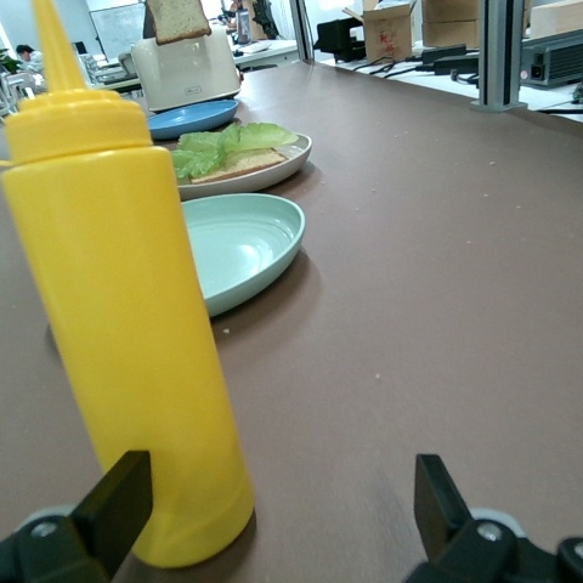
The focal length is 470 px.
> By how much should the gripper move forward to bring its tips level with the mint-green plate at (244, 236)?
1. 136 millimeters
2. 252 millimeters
2
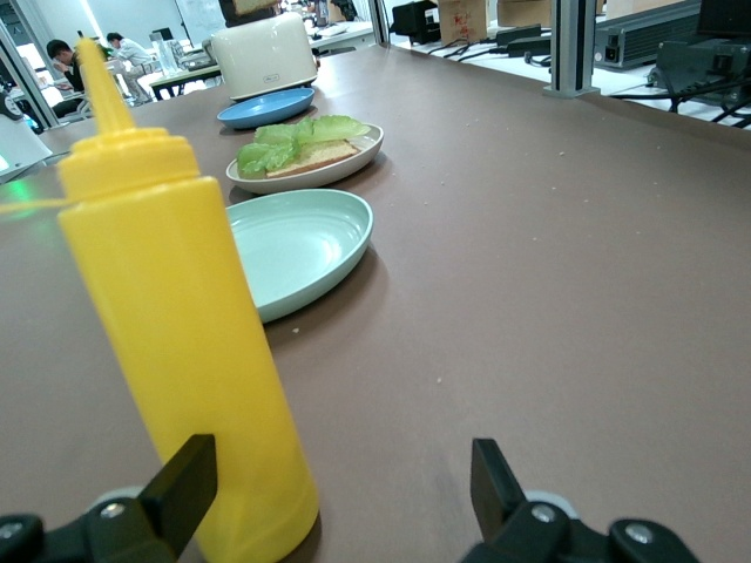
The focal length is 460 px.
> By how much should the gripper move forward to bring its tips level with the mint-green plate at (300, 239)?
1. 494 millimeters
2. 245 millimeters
2
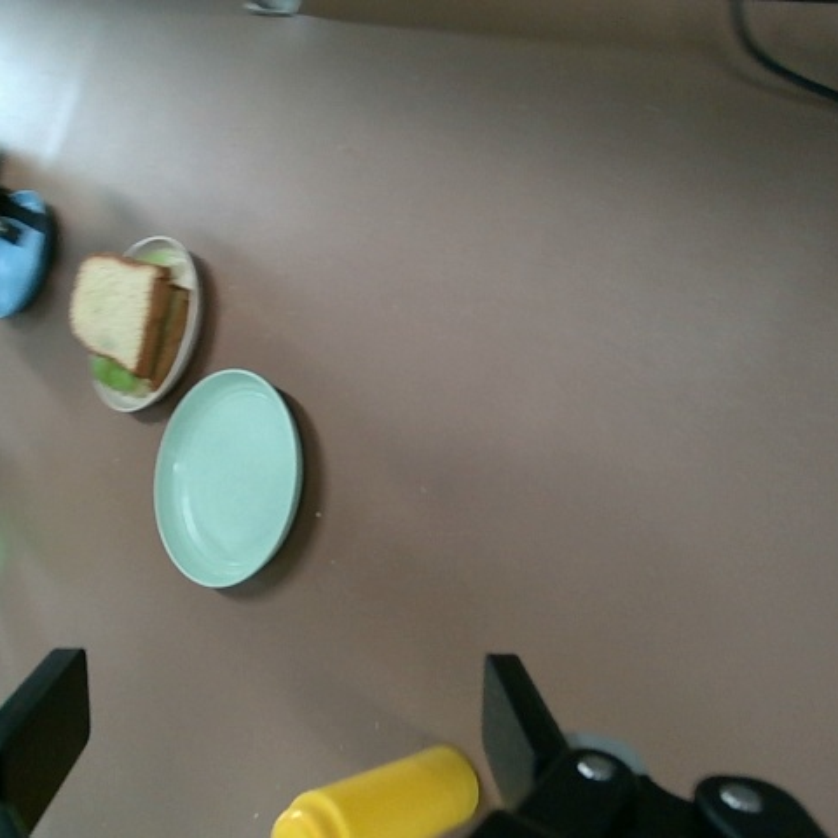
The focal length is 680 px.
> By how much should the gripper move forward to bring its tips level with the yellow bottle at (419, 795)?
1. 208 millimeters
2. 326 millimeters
1
